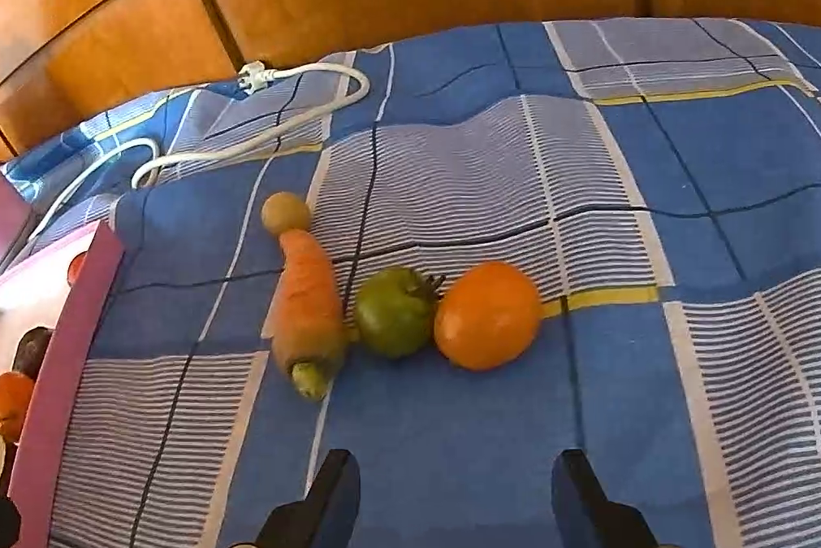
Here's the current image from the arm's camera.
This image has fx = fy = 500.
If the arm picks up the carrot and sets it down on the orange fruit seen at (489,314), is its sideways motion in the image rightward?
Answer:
Yes.
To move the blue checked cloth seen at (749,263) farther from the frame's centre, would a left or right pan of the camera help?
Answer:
Left.
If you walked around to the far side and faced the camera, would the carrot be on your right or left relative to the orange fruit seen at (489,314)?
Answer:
Right.
